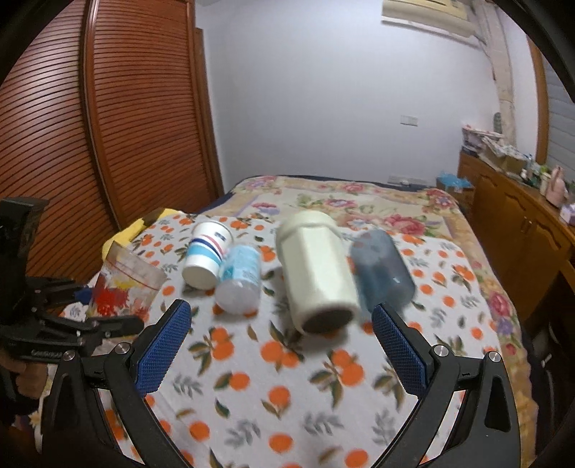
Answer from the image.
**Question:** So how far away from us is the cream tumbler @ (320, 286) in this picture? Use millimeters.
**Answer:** 201 mm.

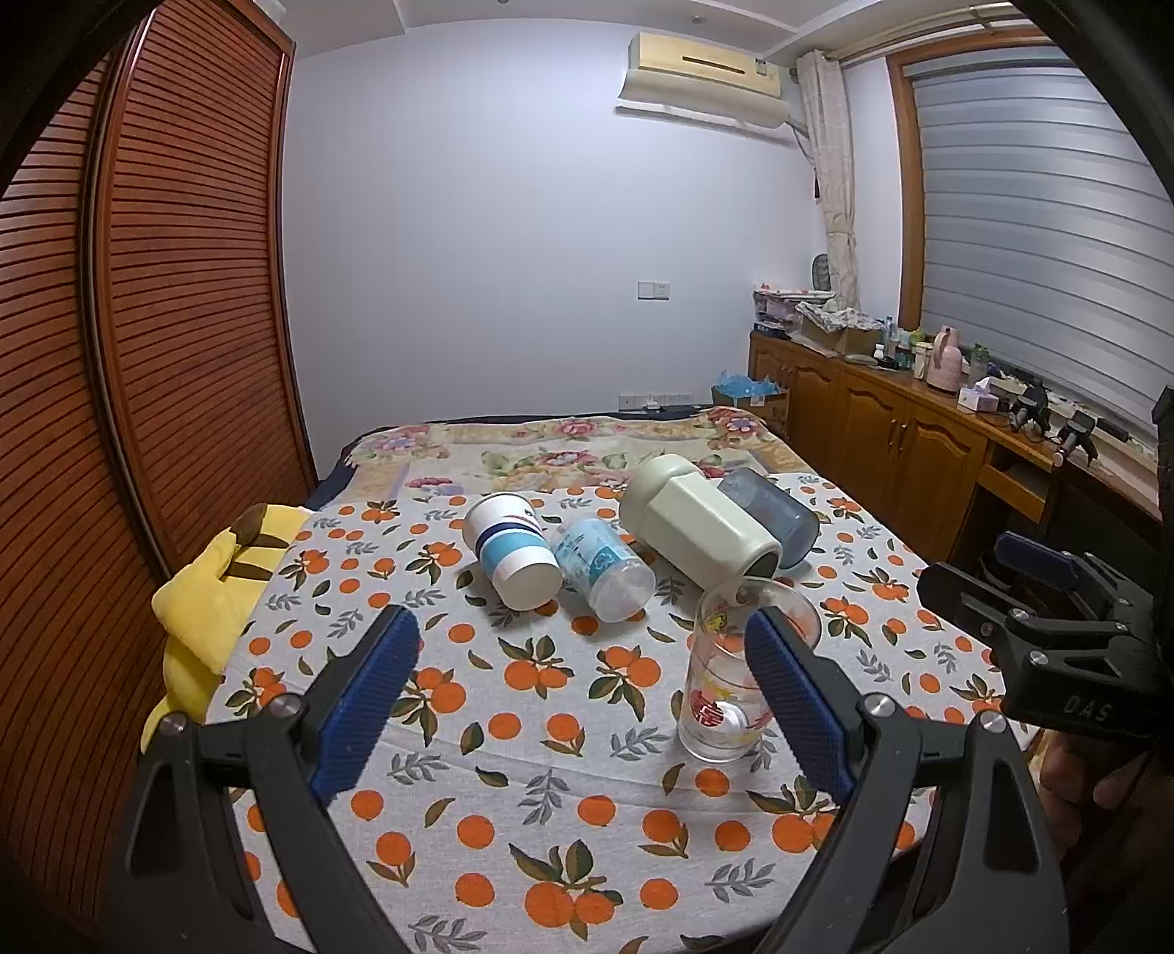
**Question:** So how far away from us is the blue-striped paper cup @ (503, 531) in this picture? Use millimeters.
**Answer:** 353 mm.

